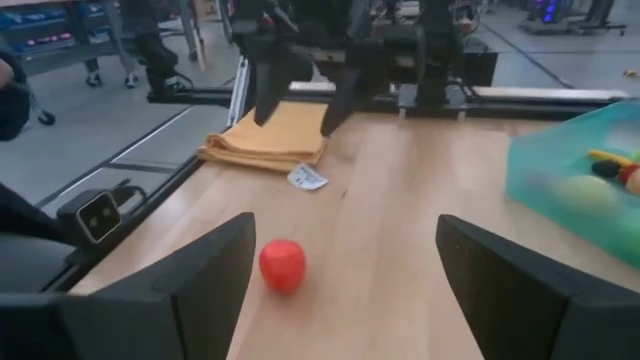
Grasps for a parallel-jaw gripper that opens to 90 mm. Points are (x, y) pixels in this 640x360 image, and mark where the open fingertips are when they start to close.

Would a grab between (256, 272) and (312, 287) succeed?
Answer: Yes

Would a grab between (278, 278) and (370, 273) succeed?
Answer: No

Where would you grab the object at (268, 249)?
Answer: [[250, 283], [319, 270]]

